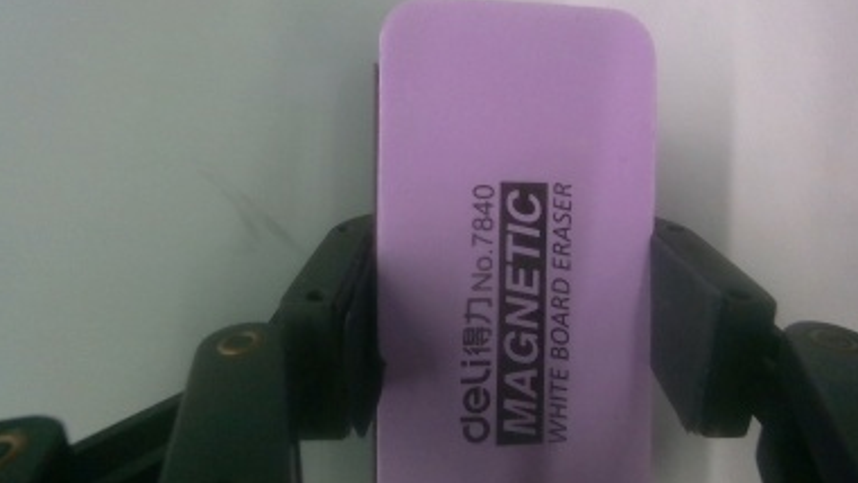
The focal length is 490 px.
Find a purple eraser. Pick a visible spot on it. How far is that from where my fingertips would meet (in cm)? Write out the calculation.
Where the fingertips would meet: pixel (502, 249), depth ≈ 11.2 cm
Purple eraser: pixel (515, 82), depth ≈ 7.9 cm
Forward = object depth - fingertip depth = 7.9 - 11.2 = -3.3 cm
Right of the fingertips ≈ -0.1 cm
Down from the fingertips ≈ -2.9 cm
Total distance = √(forward² + right² + down²) = √((-3.3)² + (-0.1)² + (-2.9)²) = 4.4 cm
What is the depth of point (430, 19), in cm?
7.8
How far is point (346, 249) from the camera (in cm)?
8.2
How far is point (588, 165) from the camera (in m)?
0.08
